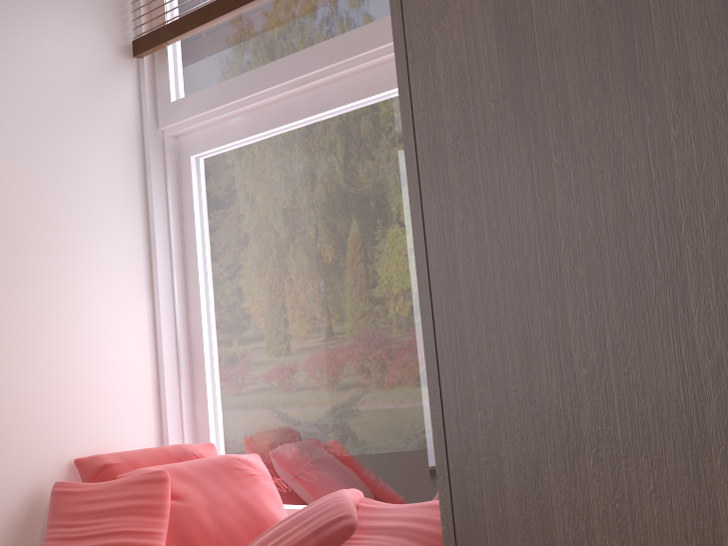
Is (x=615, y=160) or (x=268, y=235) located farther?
(x=268, y=235)

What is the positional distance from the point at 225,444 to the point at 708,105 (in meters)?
1.95

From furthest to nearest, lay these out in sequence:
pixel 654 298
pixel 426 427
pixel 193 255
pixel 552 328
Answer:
pixel 193 255 > pixel 426 427 > pixel 552 328 > pixel 654 298

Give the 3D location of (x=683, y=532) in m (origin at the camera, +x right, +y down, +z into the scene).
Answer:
(0.43, 0.35, 1.22)

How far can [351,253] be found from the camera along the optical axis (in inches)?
98.0

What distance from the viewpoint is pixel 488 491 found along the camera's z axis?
1396 mm

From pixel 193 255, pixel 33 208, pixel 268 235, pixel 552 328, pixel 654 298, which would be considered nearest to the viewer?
pixel 654 298

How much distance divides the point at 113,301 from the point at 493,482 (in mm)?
1641

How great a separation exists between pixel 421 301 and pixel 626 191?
1.24ft

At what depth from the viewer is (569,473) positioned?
4.32ft

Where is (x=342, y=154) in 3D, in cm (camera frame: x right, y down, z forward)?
(-6, -34, 252)

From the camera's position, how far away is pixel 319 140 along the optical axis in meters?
2.57

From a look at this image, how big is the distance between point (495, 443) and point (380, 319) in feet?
3.44

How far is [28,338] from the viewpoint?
2441mm

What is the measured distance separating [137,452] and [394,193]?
1.06 m

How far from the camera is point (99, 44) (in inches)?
110

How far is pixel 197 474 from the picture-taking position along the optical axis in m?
2.46

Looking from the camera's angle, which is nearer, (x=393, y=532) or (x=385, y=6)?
(x=393, y=532)

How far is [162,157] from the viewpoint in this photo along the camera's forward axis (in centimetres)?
289

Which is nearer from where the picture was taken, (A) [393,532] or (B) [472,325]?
(B) [472,325]

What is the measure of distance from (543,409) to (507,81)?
51 centimetres

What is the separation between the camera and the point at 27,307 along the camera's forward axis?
245cm

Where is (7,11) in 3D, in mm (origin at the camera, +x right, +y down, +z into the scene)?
(-1042, -766, 2531)
